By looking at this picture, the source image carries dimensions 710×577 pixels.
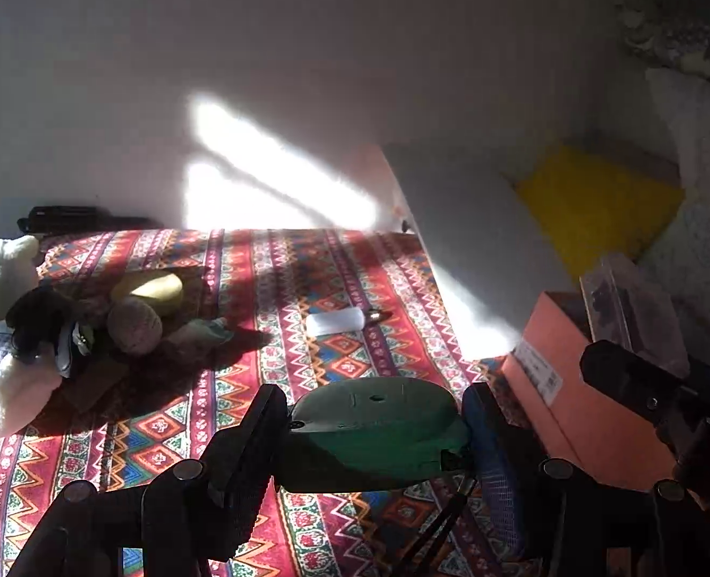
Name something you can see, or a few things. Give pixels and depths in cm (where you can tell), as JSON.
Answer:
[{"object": "small clear bottle", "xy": [336, 322]}, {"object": "knitted ball", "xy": [135, 325]}, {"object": "patterned cloth", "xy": [283, 276]}, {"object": "green tape measure", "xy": [373, 431]}, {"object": "orange cardboard box", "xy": [555, 383], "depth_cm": 33.6}]

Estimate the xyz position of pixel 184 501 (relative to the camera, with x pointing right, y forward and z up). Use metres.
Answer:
(-0.042, 0.063, -0.052)

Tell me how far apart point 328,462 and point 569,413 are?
33.3 cm

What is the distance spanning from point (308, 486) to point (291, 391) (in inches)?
9.46

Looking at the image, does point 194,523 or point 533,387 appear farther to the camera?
point 533,387

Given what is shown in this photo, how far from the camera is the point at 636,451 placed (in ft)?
0.657

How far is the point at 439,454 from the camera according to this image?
95 millimetres

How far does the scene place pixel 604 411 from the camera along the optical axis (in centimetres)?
25.5

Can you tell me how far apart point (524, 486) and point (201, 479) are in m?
0.081

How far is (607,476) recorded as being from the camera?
8.81 inches

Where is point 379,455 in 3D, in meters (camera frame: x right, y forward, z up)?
(0.007, 0.095, -0.051)

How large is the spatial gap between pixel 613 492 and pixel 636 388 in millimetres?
117

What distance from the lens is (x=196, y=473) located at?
2.86 inches

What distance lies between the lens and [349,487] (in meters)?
0.095

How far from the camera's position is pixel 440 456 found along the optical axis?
3.74 inches

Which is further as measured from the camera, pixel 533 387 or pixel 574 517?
pixel 533 387

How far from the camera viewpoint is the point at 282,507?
253 millimetres
